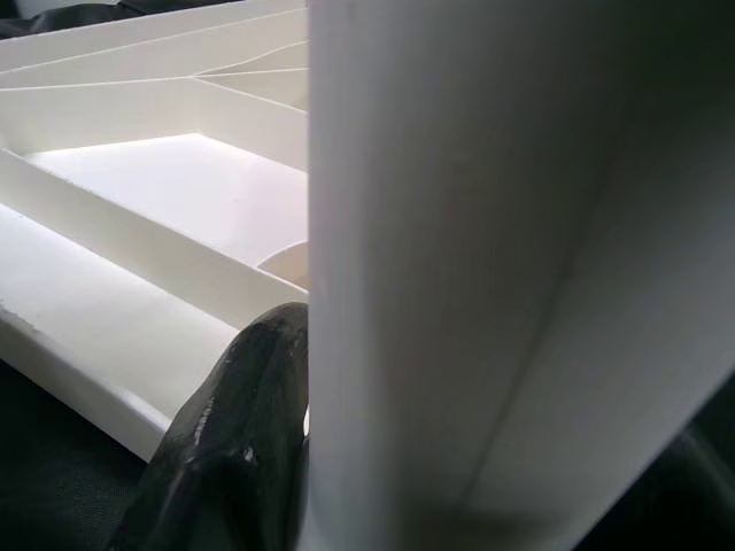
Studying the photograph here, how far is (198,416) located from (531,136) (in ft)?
0.174

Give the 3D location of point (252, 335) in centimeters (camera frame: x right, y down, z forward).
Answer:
(-1.9, 1.1, 7.5)

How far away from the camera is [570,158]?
4.6cm

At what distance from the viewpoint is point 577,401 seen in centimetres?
6.1

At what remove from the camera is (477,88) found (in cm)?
4.8

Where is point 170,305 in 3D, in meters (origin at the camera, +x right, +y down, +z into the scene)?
(-0.071, 0.013, 0.168)

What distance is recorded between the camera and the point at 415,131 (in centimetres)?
5.4

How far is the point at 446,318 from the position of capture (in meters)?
0.059

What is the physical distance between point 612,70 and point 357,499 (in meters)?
0.059

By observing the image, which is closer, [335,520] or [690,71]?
[690,71]

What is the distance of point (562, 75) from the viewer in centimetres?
4.4

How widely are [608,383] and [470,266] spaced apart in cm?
2.6

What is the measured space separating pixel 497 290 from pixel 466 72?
25 mm

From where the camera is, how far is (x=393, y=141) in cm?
5.6

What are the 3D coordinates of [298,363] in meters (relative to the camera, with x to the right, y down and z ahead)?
(-0.011, 0.014, 0.071)

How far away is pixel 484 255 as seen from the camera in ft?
0.176

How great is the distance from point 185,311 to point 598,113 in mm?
152

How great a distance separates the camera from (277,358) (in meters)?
0.069
